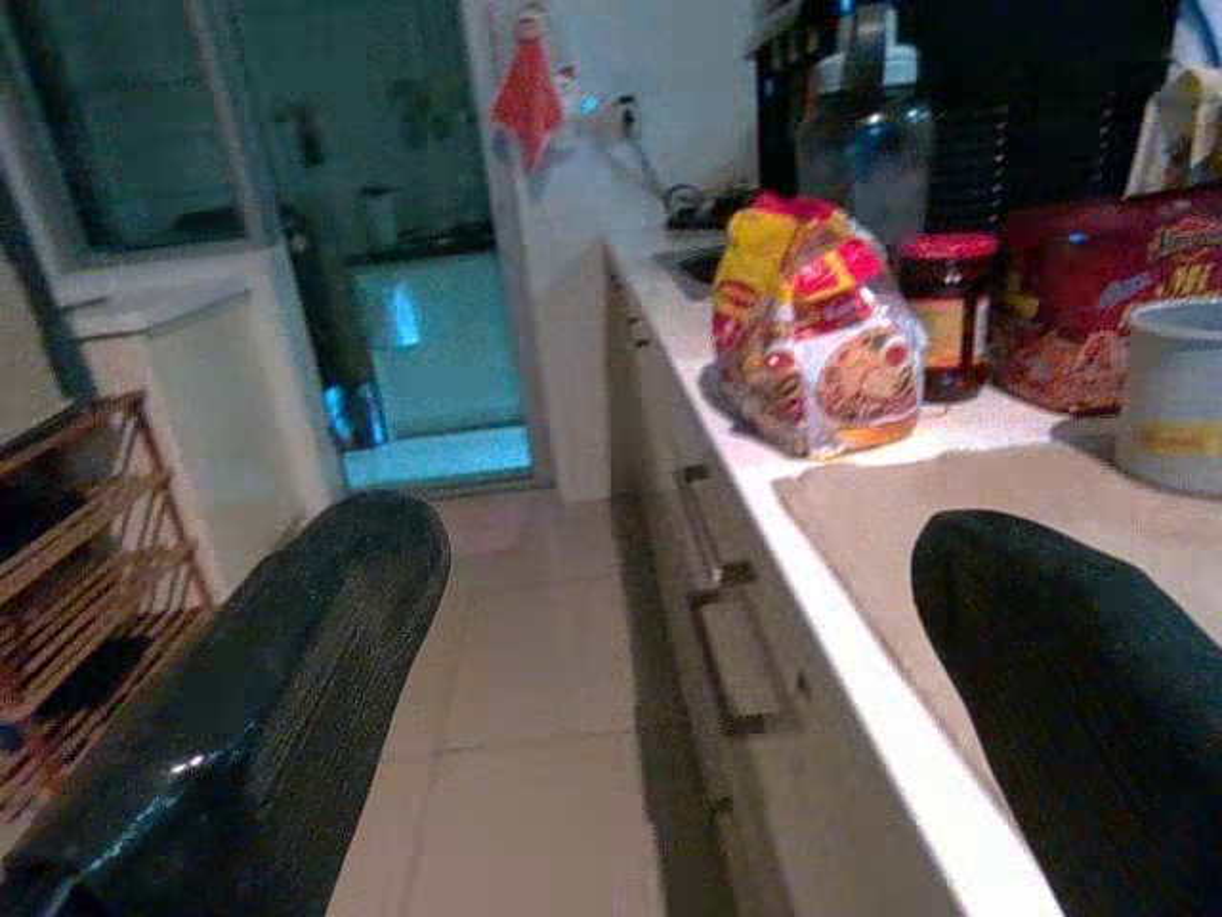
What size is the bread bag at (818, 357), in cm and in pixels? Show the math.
Real span ≈ 16.5 cm
Edge pixels: (818, 197), (818, 459)
Apparent span = 459 − 197 = 262 px
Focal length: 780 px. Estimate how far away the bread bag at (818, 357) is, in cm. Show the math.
Depth = focal length × real span ÷ apparent span = 780 × 16.5 ÷ 262 = 49.1 cm
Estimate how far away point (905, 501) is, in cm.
43.1
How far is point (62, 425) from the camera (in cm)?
125.1
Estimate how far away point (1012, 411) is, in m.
0.517
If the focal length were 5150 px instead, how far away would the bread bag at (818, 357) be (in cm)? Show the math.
Depth = focal length × real span ÷ apparent span = 5150 × 16.5 ÷ 262 = 324.3 cm
